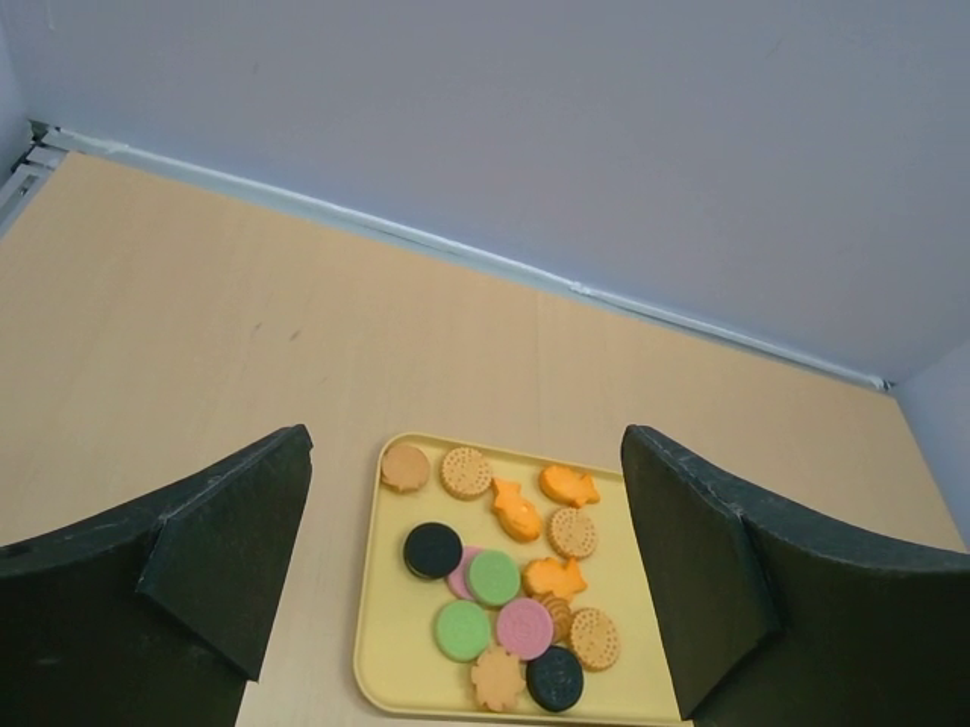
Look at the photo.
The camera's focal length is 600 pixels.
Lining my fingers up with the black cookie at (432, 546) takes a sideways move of 3.9 centimeters left.
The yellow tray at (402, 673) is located 34.7 centimeters from the end effector's fingertips.
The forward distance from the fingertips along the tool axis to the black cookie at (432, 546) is 10.9 centimeters.
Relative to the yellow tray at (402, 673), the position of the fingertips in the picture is higher.
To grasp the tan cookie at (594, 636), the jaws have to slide right.
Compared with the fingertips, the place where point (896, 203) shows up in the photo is higher.
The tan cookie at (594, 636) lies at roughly 48.4 centimeters from the camera.
